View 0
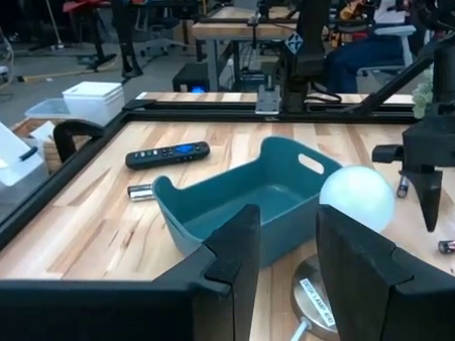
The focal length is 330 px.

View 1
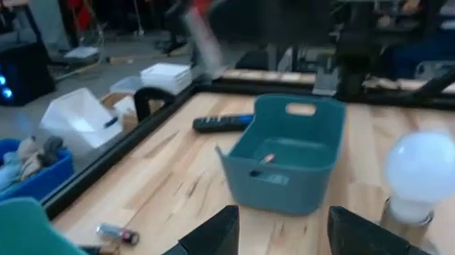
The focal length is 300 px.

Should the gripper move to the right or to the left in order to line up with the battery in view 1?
left
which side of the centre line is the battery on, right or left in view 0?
right
